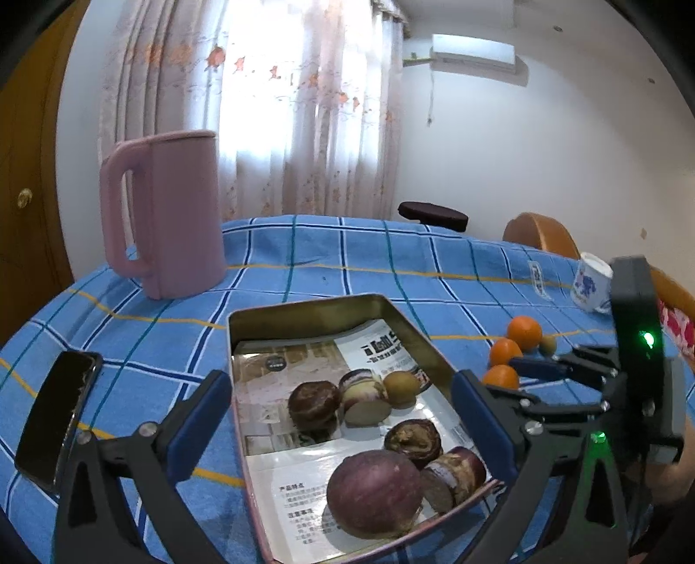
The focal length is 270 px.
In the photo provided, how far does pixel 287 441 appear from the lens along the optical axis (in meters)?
0.16

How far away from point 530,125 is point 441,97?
897 millimetres

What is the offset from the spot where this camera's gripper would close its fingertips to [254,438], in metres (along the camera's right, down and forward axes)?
(-0.059, 0.063, 0.028)

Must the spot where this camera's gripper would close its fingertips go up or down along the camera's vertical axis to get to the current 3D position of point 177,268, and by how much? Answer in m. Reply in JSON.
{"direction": "up", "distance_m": 0.071}

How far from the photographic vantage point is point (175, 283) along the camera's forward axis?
11.68 inches

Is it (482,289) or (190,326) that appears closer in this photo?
(190,326)

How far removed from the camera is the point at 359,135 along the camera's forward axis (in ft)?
5.70

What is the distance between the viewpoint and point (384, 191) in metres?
2.28

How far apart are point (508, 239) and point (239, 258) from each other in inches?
79.32

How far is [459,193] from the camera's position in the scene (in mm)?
2223

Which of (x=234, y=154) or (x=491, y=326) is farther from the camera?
(x=234, y=154)

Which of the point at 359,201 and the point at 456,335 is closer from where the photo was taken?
the point at 456,335

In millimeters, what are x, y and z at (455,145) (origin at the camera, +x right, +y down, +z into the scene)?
(1092, -1433, 2045)

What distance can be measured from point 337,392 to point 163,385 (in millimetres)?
149

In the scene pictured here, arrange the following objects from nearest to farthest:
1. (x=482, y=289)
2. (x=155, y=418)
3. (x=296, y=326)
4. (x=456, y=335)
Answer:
(x=155, y=418)
(x=296, y=326)
(x=456, y=335)
(x=482, y=289)

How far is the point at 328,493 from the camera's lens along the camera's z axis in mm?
103

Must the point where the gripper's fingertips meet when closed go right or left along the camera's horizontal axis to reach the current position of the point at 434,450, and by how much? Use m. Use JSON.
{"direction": "right", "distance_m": 0.060}

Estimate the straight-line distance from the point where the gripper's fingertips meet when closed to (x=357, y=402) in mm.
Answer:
51

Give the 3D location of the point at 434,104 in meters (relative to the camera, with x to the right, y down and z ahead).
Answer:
(0.906, -1.854, 1.942)

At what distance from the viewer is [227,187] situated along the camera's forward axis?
0.99 m

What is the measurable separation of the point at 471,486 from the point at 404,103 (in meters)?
2.85

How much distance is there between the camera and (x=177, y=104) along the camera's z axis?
1.977ft

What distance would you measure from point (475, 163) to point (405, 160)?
70.1cm

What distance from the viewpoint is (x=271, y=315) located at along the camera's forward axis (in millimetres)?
231

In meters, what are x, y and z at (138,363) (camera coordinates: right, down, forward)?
(-0.193, 0.064, 0.195)

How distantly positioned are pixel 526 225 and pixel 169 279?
1.82 metres

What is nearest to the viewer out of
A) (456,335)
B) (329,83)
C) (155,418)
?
(155,418)
